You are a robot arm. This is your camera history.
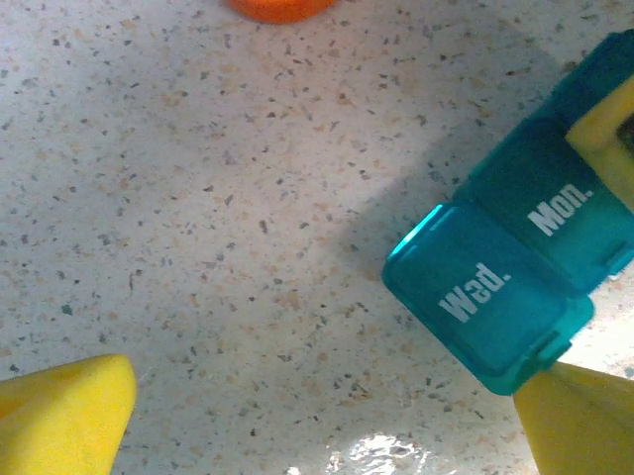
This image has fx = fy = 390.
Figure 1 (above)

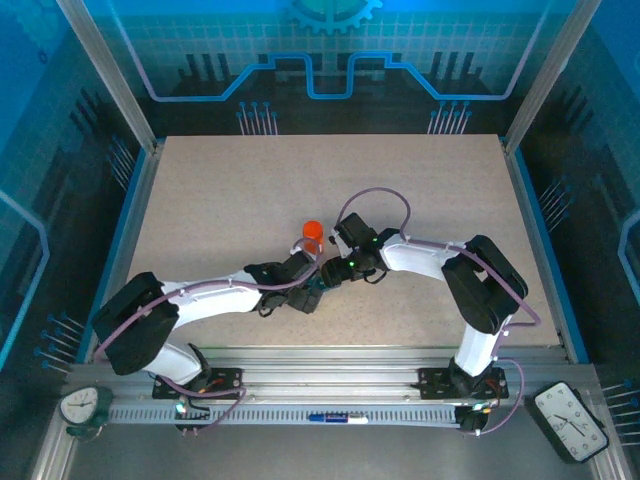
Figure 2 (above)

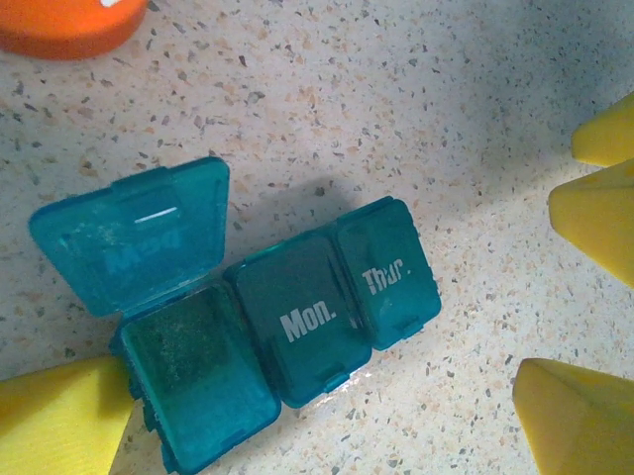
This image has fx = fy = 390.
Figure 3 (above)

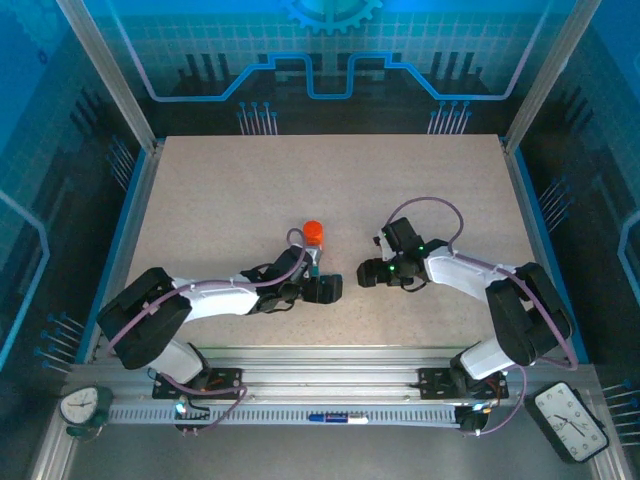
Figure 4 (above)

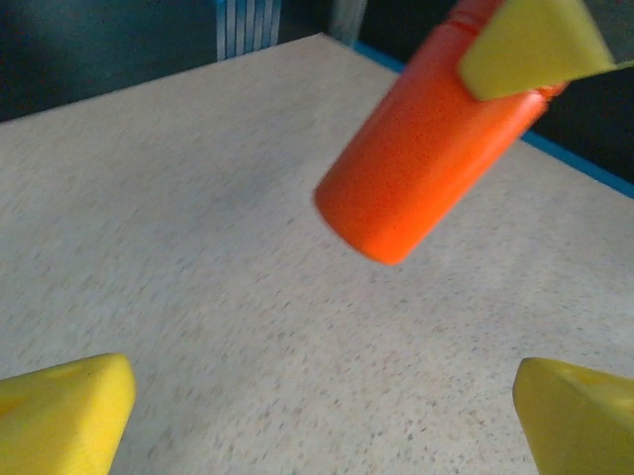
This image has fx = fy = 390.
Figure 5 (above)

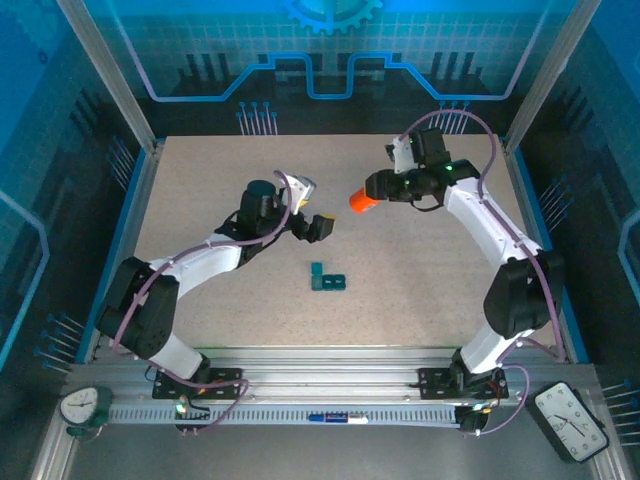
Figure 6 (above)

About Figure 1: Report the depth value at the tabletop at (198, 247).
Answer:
12.5 centimetres, roughly.
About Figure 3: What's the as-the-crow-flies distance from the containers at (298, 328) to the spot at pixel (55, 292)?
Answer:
Straight line: 6.1 centimetres.
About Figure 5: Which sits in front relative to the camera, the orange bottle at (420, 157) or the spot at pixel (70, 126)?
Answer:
The nearer one is the orange bottle at (420, 157).
